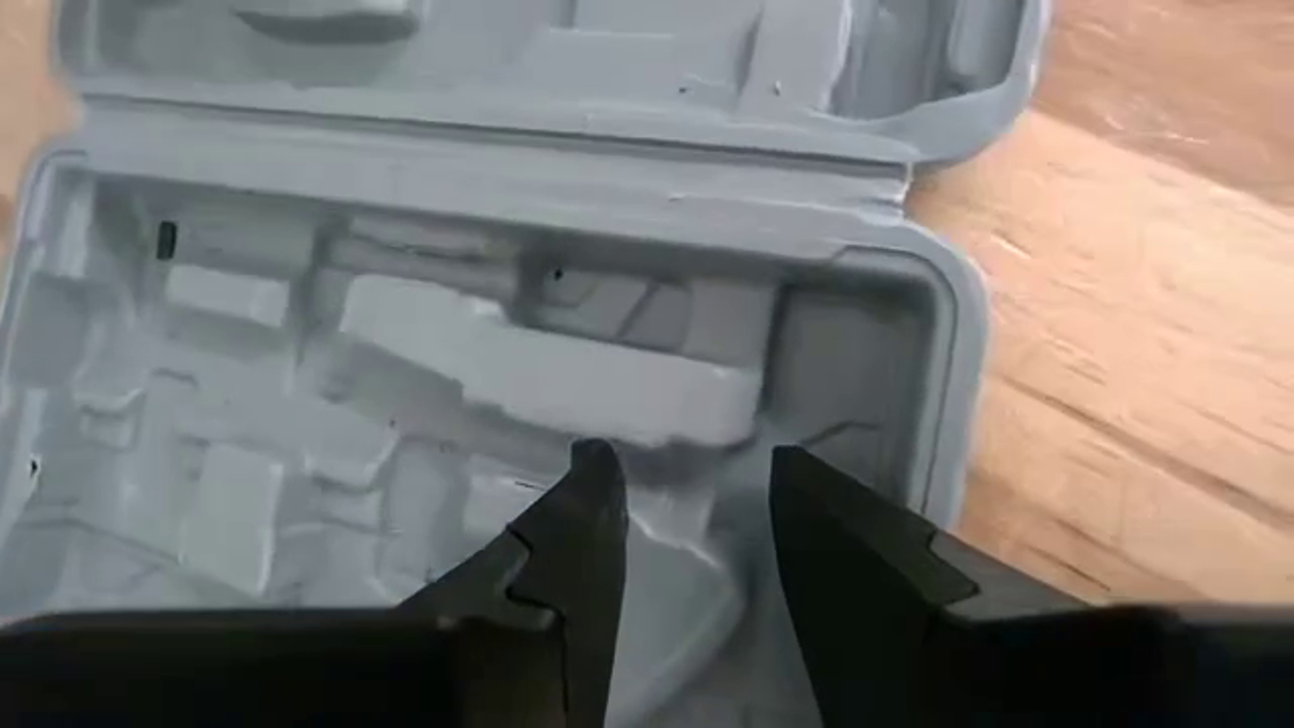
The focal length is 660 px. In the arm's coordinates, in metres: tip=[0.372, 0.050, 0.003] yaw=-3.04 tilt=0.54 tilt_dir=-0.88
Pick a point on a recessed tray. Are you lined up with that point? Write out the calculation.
Recessed tray: at (405, 405)
Going straight down, the gripper lands at: (719, 474)
Error right in the picture: about -0.067 m
Error up in the picture: about 0.013 m
Picture right, in the arm's axes = (cos(yaw), sin(yaw)) = (cos(-3.04), sin(-3.04)) = (-0.995, -0.101)
Picture up, in the arm's axes = (-sin(yaw), cos(yaw)) = (0.101, -0.995)
Move = error right * picture right + error up * picture up = -0.067 * (-0.995, -0.101) + 0.013 * (0.101, -0.995) = (0.068, -0.006) m
New position = tip + move = (0.372, 0.050) + (0.068, -0.006) = (0.440, 0.044) m
Length of the move = sqrt(0.068^2 + (-0.006)^2) = 0.068 m
Lined up (within 0.02 m)? 0.068 >= 0.02, so no
